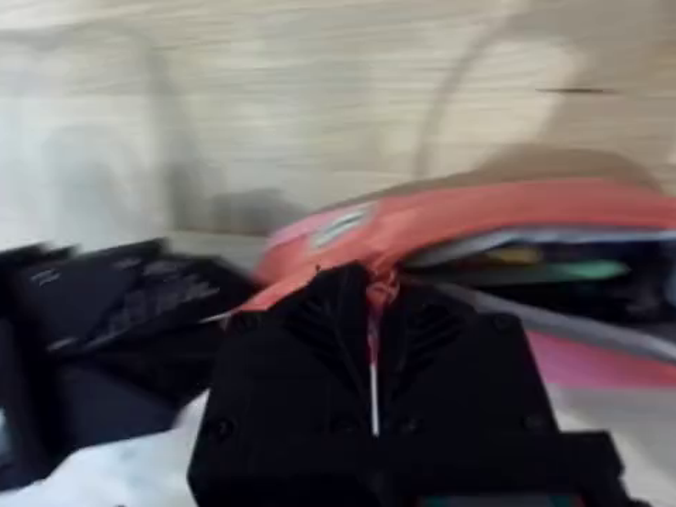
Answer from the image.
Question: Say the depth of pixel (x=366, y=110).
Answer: Depth: 29.9 cm.

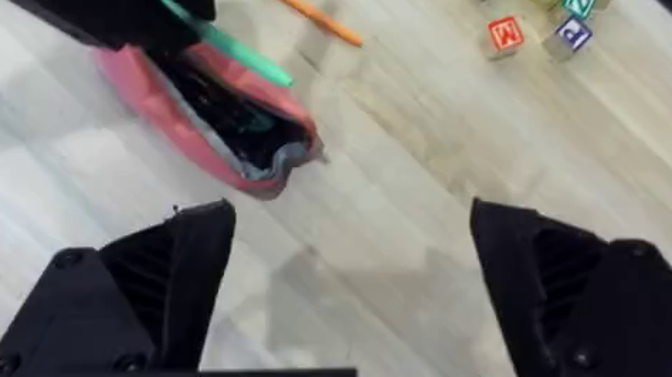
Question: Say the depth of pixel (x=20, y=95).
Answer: Depth: 49.0 cm.

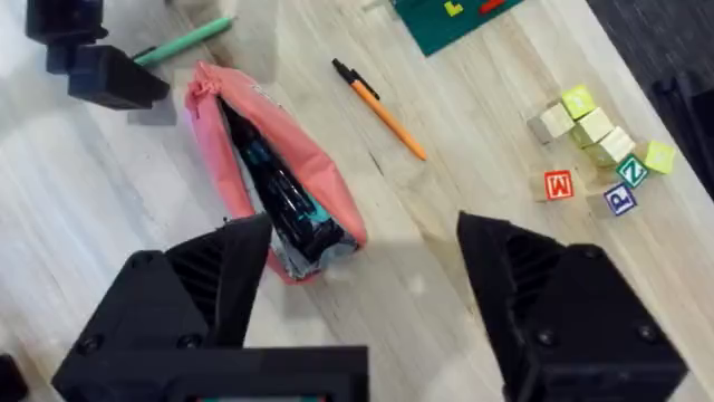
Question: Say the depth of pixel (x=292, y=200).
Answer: Depth: 40.1 cm.

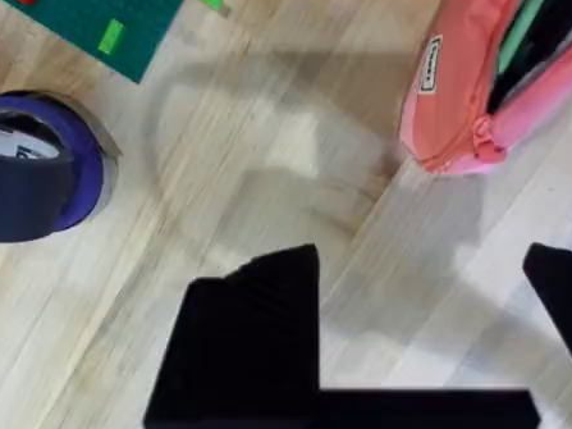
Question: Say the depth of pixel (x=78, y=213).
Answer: Depth: 34.1 cm.

